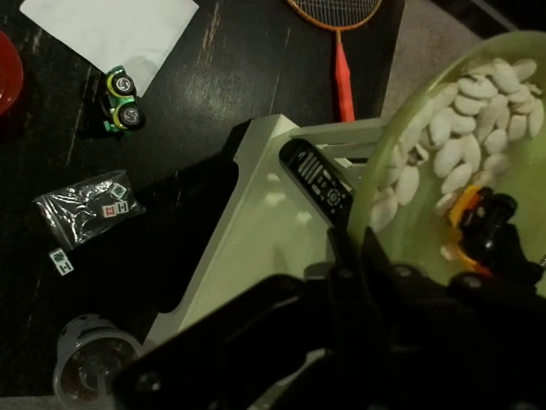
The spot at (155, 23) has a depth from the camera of 0.603 metres.
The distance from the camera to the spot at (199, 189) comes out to 0.664 metres.
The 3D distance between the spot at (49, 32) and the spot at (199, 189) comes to 0.287 metres.
